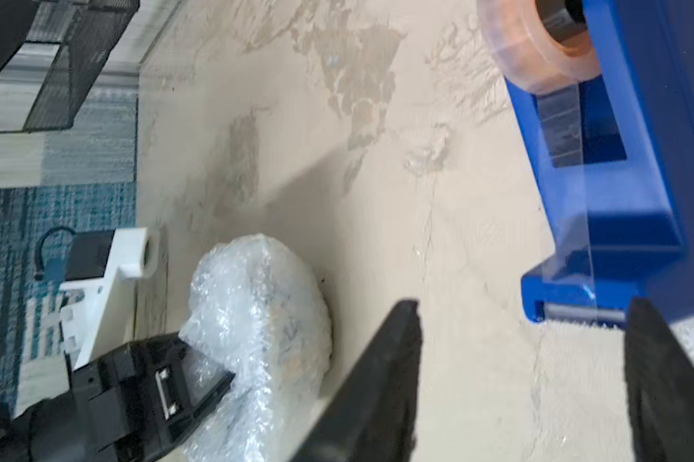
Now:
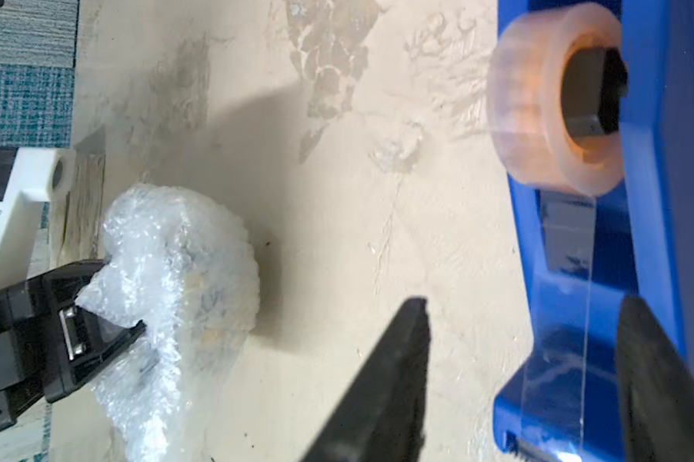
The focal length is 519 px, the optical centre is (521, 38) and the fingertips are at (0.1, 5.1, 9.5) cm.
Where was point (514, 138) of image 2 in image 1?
[509, 53]
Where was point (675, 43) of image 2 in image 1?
out of view
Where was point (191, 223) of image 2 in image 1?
[270, 256]
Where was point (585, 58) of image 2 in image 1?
out of view
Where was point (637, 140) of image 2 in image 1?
[599, 16]
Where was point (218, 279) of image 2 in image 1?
[297, 308]
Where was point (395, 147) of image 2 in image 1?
[427, 151]
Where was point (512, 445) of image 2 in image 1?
[541, 313]
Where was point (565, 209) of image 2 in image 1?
[556, 100]
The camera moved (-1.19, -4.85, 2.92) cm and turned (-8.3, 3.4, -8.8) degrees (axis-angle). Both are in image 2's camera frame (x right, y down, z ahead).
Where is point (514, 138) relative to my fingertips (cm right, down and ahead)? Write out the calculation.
Match in image 1: (509, 53)
Lens distortion: small
Without the rotation = (509, 53) rotated by (8.3, -3.4, 8.8) degrees = (482, -27)
Shift in y = -27 - 138 = -165 px
Pixels from centre = -27 - 38 = -65 px
Depth = (focal length * move down - pixels from centre * move ahead) / shift = (519 * (-4.85) - (-65) * 2.92) / (-165) = (-2517.15 - (-189.8)) / (-165) = -2327.35 / (-165) = 14.1 cm
Right of the camera ≈ -0.2 cm
Down from the camera ≈ 2.5 cm
Offset = (right, down, depth) - fingertips = (-0.2, 2.5, 14.1) - (0.1, 5.1, 9.5) = (-0.3, -2.6, 4.6) cm
If I closed now, would that point be between the fingertips? no
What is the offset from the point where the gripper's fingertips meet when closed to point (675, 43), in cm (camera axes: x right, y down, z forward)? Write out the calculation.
Match in image 1: out of view, so can't triangulate
Depth ≈ 13.0 cm
Right of the camera = (x - centre x) * depth / focal length = (675 - 521) * 13.0 / 519 = 3.9 cm
Down from the camera = (y - centre y) * depth / focal length = (43 - 38) * 13.0 / 519 = 0.1 cm
Offset = (right, down, depth) - fingertips = (3.9, 0.1, 13.0) - (0.1, 5.1, 9.5) = (3.8, -5.0, 3.5) cm
If I closed now, would that point be between the fingertips? no
